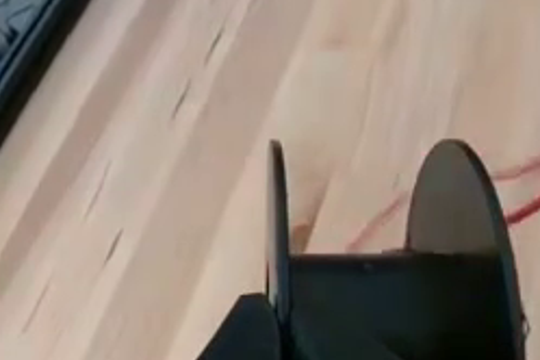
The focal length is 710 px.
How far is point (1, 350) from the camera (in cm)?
33.8
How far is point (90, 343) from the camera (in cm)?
31.5
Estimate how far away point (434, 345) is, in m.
0.11
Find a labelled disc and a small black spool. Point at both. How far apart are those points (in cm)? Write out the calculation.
Labelled disc: at (456, 224), depth ≈ 12.7 cm
Small black spool: at (428, 296), depth ≈ 11.8 cm
Gap across the image ≈ 1.4 cm
Depth gap = 12.7 − 11.8 = 0.9 cm
Total distance = √(gap across the image² + depth gap²) = √(1.4² + 0.9²) = 1.7 cm
